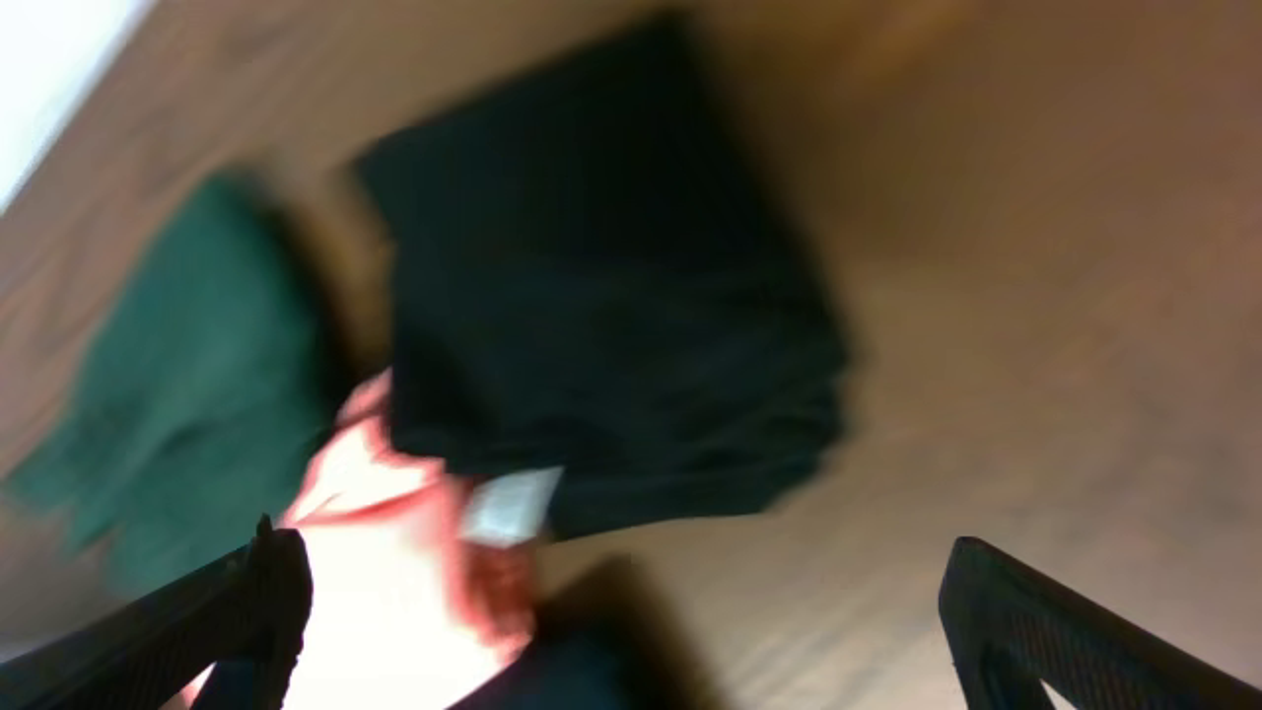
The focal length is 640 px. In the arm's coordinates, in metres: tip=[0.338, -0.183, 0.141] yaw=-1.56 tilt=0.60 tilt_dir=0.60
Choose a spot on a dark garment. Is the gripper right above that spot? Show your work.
Dark garment: at (620, 352)
Spot straight below the gripper: (769, 474)
Error right in the picture ≈ -0.046 m
Error up in the picture ≈ 0.042 m
Picture right, in the arm's axes = (cos(yaw), sin(yaw)) = (cos(-1.56), sin(-1.56)) = (0.011, -1.000)
Picture up, in the arm's axes = (-sin(yaw), cos(yaw)) = (1.000, 0.011)
Move = error right * picture right + error up * picture up = -0.046 * (0.011, -1.000) + 0.042 * (1.000, 0.011) = (0.041, 0.046) m
New position = tip + move = (0.338, -0.183) + (0.041, 0.046) = (0.379, -0.137) m
Distance to move = sqrt(0.041^2 + 0.046^2) = 0.062 m
Lined up (within 0.02 m)? 0.062 >= 0.02, so no
